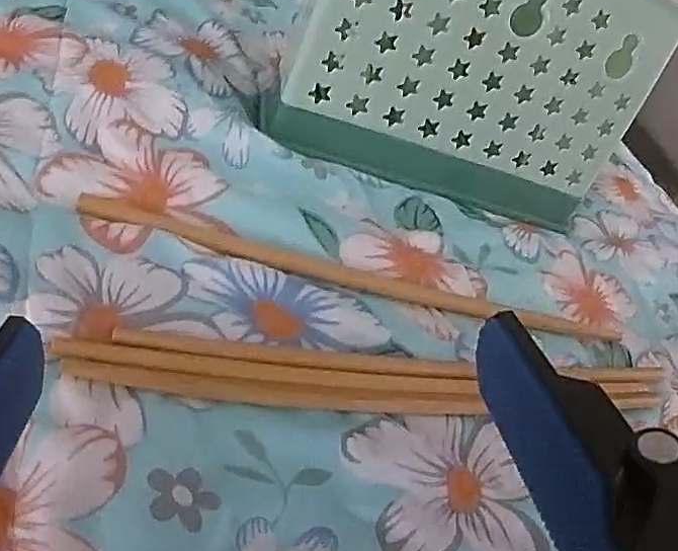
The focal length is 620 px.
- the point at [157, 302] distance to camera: 185 mm
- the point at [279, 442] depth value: 171 mm
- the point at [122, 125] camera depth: 226 mm
